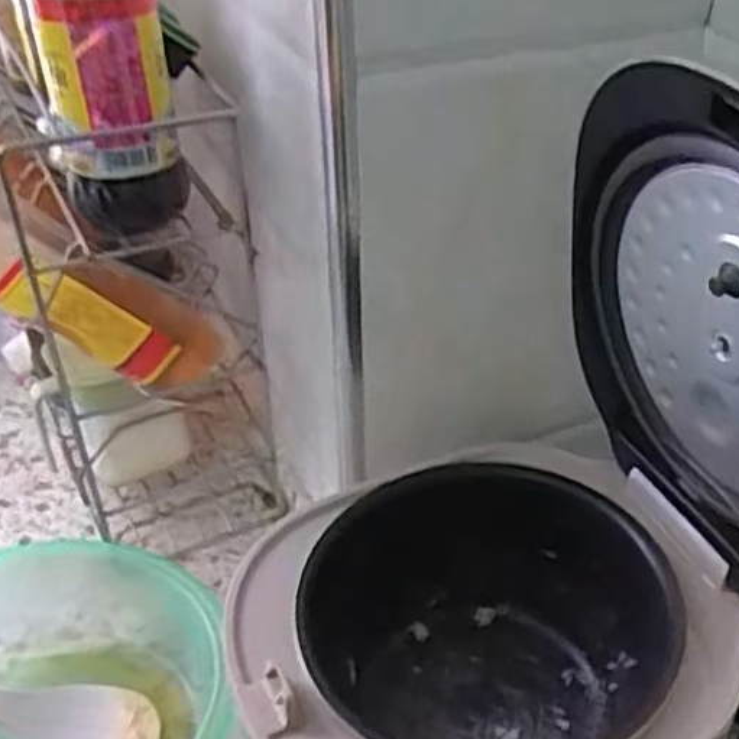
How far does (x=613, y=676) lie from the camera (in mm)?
549

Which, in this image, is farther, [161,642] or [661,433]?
[161,642]

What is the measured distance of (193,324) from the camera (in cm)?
62.6

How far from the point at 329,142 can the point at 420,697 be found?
1.083 ft

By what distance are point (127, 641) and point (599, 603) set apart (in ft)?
1.10

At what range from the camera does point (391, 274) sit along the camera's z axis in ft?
1.80

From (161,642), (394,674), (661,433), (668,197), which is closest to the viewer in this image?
(668,197)

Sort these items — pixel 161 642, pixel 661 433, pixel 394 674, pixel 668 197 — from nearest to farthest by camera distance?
pixel 668 197 → pixel 661 433 → pixel 394 674 → pixel 161 642

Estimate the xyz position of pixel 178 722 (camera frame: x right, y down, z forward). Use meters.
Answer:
(-0.121, 0.229, 0.611)

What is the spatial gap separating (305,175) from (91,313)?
0.525ft

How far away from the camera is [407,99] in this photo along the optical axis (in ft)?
1.57

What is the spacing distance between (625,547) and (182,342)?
12.41 inches

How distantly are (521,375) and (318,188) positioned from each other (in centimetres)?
19.0

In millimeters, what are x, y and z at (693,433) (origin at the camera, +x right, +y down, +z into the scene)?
(180, 35, 493)

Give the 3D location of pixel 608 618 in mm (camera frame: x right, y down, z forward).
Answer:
(147, 153, 550)

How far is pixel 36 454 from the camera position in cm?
83.0

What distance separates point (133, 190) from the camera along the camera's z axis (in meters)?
0.53

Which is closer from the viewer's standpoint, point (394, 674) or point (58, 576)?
point (394, 674)

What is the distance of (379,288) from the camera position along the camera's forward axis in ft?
1.80

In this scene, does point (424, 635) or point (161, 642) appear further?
point (161, 642)

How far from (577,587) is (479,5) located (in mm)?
345

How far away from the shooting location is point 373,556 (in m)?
0.62

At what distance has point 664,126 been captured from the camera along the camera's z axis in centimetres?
41.3
